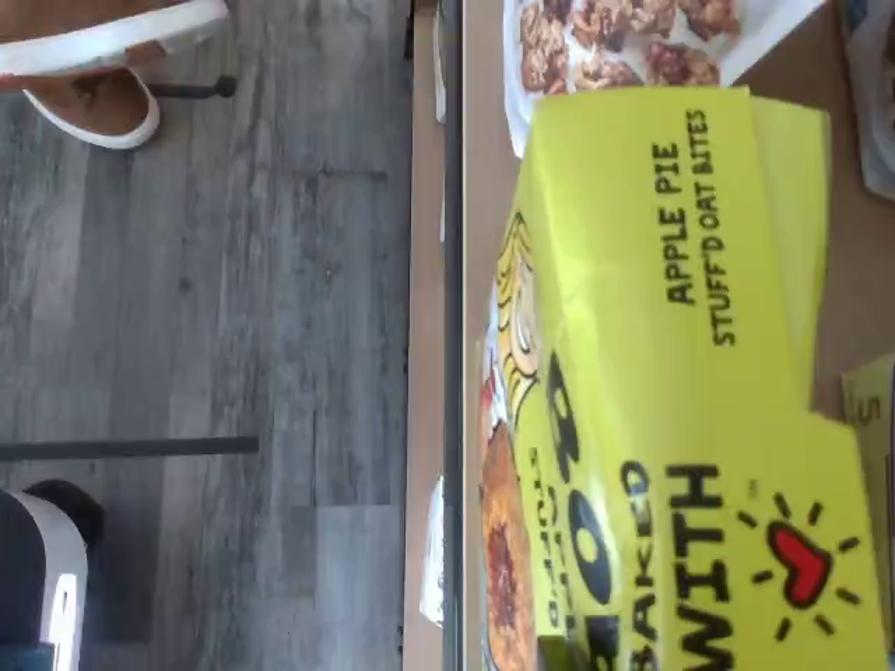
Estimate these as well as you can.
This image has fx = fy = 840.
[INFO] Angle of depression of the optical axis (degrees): 74 deg
